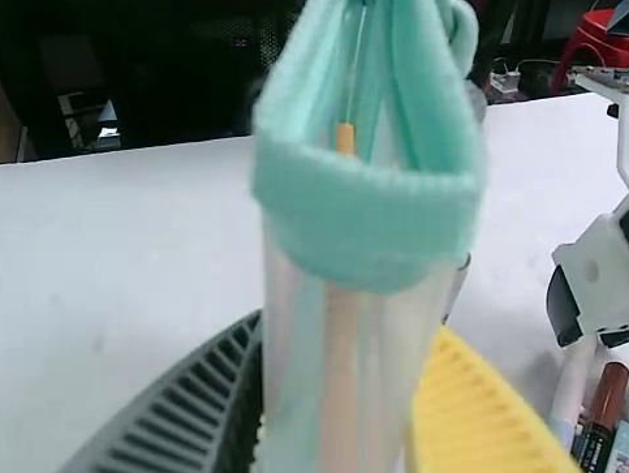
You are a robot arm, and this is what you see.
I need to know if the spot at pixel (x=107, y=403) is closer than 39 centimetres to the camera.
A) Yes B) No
A
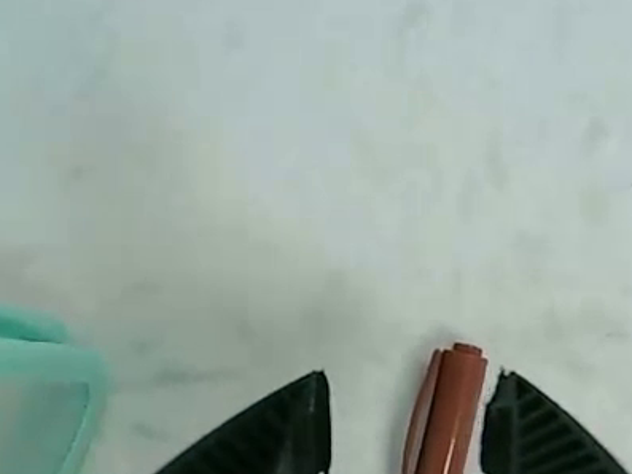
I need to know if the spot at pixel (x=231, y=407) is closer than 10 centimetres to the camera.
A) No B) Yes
A
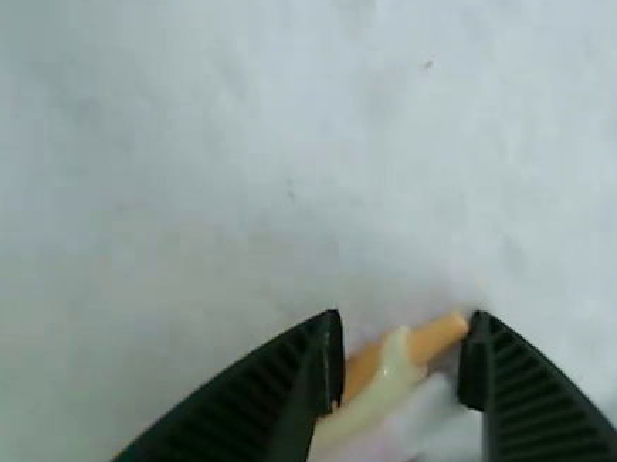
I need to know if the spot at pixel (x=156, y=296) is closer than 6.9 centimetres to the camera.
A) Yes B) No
B
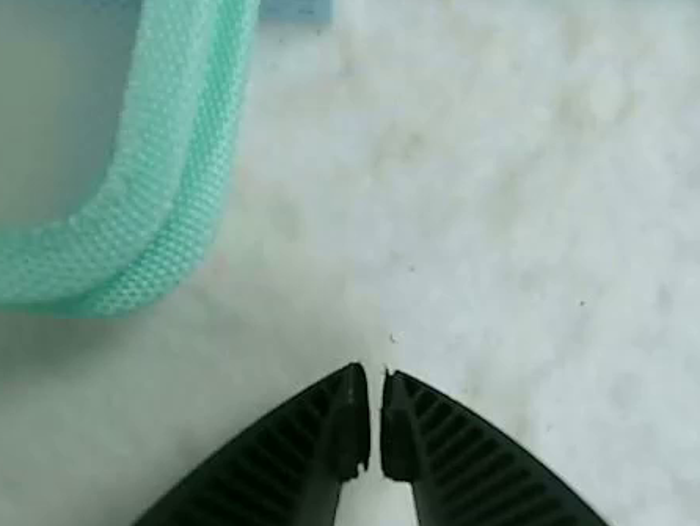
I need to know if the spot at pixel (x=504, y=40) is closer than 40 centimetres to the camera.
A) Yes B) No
A
